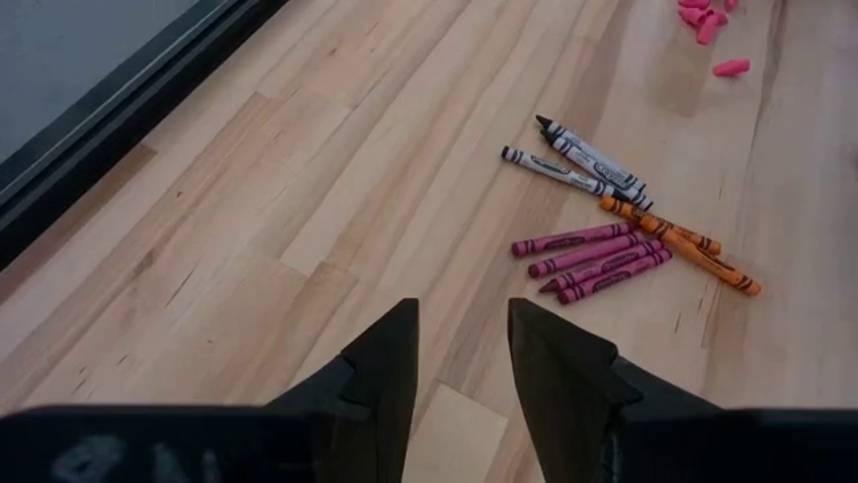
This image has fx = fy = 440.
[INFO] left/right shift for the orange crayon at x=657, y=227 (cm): right 13.6
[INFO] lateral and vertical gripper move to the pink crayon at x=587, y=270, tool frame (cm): right 8.5, down 5.0
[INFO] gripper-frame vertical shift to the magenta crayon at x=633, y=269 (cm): down 5.1
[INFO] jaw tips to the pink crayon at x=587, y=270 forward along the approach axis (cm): 15.0
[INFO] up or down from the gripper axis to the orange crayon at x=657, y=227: down
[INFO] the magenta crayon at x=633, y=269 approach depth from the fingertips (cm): 15.4
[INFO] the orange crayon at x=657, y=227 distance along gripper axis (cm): 17.2
